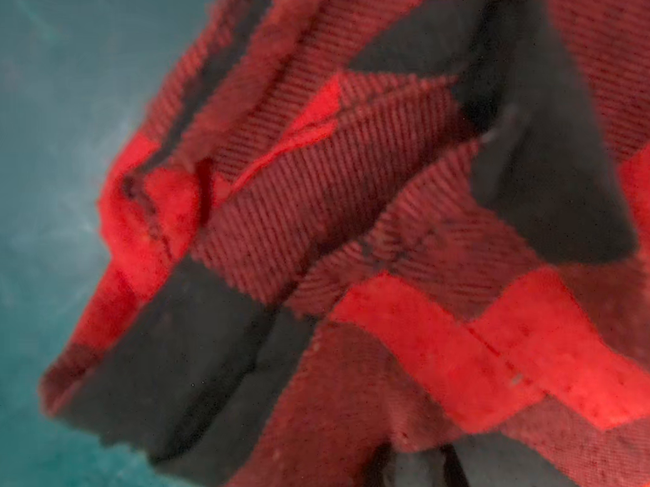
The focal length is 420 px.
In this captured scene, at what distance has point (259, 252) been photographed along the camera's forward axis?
7.4cm

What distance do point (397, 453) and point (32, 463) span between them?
0.077m

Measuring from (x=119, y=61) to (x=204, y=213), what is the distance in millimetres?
23

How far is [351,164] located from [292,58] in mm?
16

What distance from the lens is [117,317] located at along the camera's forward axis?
84 millimetres

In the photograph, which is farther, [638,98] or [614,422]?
[614,422]

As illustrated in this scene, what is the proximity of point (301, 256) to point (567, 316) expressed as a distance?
50mm

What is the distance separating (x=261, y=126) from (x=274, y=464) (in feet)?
0.206

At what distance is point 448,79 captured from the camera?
0.197ft

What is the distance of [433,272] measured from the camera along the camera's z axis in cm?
7.2

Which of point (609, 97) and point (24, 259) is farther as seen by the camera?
point (24, 259)

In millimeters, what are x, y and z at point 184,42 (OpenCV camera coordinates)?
(-19, -27, 66)

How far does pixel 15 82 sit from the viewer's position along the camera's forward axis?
0.071 meters

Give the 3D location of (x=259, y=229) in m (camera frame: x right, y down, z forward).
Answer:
(-0.010, -0.002, 0.072)

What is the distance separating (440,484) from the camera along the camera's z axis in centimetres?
8.3

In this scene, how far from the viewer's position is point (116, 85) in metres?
0.070

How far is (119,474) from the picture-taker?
4.11 inches

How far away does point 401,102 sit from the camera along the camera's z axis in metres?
0.062

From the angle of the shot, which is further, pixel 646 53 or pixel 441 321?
pixel 441 321

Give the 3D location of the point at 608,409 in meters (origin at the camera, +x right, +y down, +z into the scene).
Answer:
(0.059, 0.033, 0.077)
